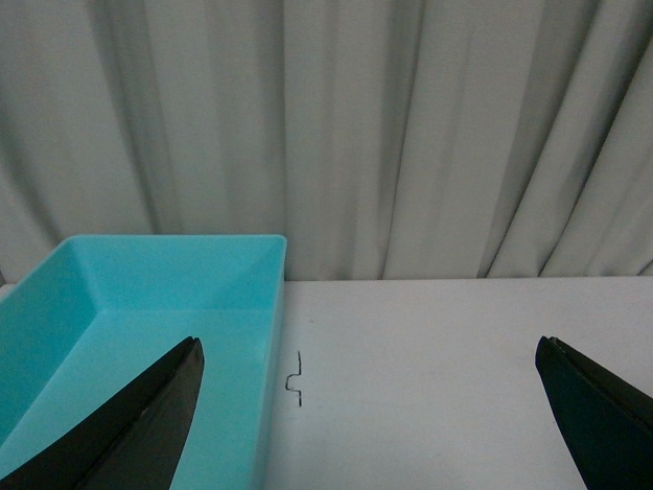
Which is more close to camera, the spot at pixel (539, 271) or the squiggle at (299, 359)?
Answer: squiggle at (299, 359)
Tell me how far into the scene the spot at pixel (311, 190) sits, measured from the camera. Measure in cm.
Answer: 46.8
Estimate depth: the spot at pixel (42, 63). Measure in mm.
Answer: 397
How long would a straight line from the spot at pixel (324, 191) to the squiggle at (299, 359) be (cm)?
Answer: 18.6
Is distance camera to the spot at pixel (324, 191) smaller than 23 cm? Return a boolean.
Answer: false
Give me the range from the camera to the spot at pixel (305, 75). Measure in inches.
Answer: 15.7
